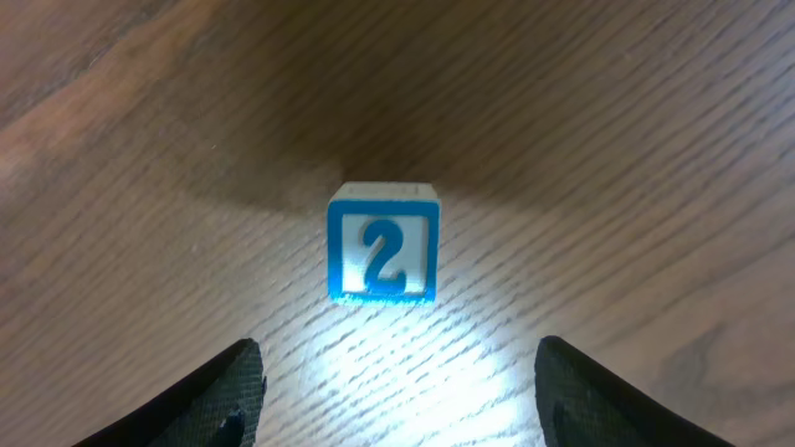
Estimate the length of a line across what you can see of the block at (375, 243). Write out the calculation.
Actual size ≈ 2.9 cm
Opposite edges: (328, 243), (437, 243)
Size in the image = 437 − 328 = 109 px
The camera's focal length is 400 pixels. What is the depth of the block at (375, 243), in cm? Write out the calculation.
Distance = focal length × actual size ÷ size in the image = 400 × 2.9 ÷ 109 = 10.6 cm
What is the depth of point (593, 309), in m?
0.14
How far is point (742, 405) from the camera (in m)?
0.15
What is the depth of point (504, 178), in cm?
13.2
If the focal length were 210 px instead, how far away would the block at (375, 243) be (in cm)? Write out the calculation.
Distance = focal length × actual size ÷ size in the image = 210 × 2.9 ÷ 109 = 5.6 cm
